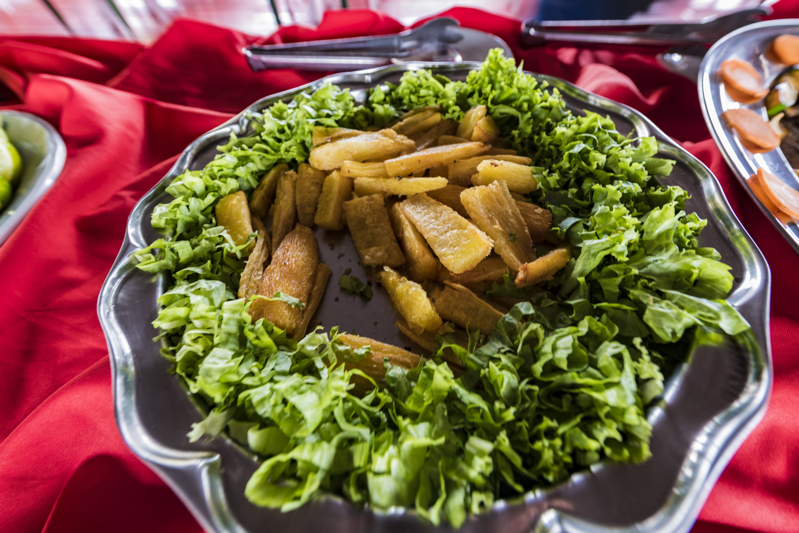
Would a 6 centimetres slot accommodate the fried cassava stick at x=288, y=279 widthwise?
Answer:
Yes.
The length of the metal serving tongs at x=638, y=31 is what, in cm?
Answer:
23.3 centimetres.
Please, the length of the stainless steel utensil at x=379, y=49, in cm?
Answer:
24.2 centimetres.
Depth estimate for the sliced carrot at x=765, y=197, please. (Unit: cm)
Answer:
29.8 centimetres.
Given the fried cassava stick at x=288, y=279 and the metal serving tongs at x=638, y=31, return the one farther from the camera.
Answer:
The metal serving tongs.
